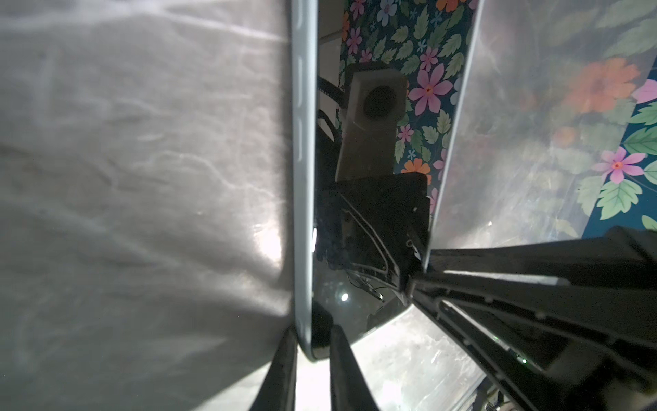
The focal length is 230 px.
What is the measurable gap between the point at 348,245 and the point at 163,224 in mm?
62

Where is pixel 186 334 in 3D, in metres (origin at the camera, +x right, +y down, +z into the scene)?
(-0.040, 0.037, 0.071)

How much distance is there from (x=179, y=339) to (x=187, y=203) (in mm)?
41

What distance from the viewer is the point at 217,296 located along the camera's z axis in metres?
0.073

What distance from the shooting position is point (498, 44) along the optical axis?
0.118m

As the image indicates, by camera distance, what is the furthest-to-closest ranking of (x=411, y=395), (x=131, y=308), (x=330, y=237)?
(x=411, y=395) > (x=330, y=237) > (x=131, y=308)

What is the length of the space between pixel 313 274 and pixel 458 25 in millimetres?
95

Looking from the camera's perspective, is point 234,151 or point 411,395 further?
point 411,395

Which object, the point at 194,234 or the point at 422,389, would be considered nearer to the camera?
the point at 194,234

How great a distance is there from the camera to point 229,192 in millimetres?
66

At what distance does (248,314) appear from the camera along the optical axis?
0.268 ft

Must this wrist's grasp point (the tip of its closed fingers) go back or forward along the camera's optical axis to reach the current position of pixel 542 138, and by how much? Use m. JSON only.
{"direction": "forward", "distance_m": 0.095}

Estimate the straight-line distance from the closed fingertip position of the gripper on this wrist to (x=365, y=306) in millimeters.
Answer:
29

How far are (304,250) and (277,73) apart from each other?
0.170 ft

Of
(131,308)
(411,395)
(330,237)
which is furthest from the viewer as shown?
(411,395)

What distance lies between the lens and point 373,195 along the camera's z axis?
3.51 inches

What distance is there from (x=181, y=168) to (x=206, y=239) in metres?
0.020

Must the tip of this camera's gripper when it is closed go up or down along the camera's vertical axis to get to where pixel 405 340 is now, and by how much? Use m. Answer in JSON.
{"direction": "down", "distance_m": 0.034}

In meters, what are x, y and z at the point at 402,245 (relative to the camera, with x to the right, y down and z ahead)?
(0.036, 0.015, 0.096)

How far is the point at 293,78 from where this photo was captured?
6.6cm

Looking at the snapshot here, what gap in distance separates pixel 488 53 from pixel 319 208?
0.389 feet

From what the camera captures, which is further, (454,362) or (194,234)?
(454,362)

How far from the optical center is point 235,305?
78mm

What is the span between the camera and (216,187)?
2.52 inches

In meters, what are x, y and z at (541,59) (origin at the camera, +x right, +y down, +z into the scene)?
(0.148, -0.091, 0.150)

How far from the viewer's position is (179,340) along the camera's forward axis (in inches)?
2.78

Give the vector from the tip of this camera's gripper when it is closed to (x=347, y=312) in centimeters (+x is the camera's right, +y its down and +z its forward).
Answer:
(1.5, -0.8, 0.8)
